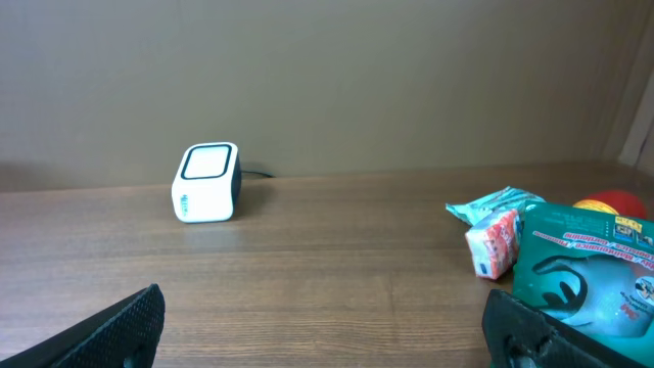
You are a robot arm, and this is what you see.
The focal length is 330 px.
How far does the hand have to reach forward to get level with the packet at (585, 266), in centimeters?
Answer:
18 cm.
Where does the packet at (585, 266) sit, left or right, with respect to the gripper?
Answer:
Right.
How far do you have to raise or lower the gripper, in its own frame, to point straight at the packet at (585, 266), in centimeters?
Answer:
Down 13 cm.
